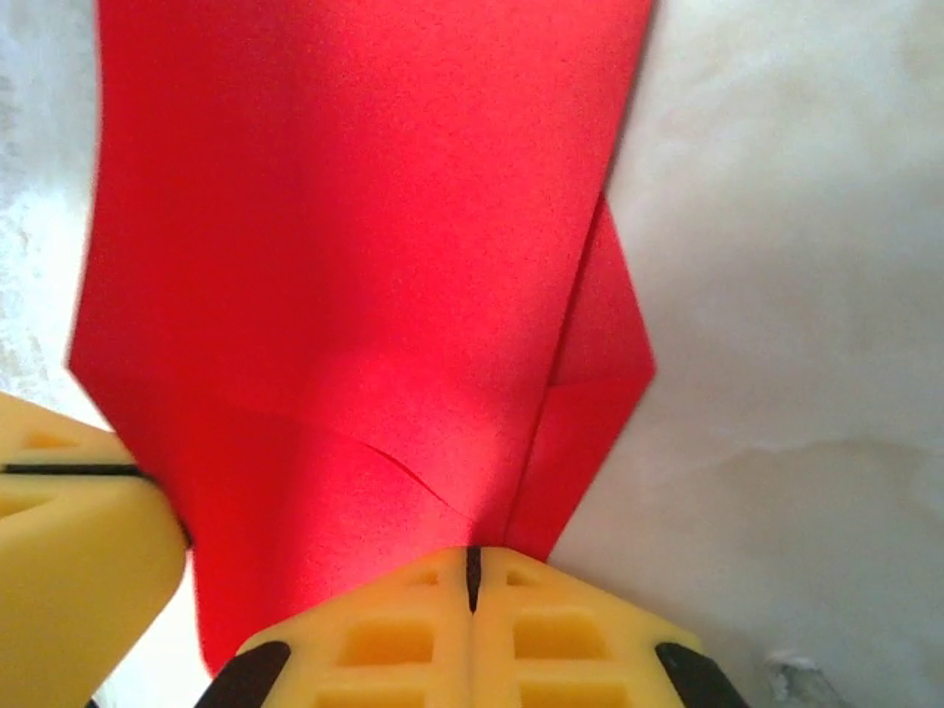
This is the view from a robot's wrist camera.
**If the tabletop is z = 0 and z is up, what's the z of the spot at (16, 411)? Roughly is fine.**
Its height is 5 cm.

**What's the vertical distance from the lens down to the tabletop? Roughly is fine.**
The camera is at 7 cm.

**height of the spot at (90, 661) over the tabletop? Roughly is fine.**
Its height is 5 cm.

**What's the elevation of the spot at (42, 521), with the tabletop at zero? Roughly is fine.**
It's 5 cm up.

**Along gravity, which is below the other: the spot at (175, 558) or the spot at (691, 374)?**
It's the spot at (691, 374).

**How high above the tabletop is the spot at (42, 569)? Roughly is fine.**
Its height is 6 cm.

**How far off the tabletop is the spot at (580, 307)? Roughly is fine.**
It's 0 cm up.

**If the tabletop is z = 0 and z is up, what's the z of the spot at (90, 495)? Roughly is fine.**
It's 5 cm up.

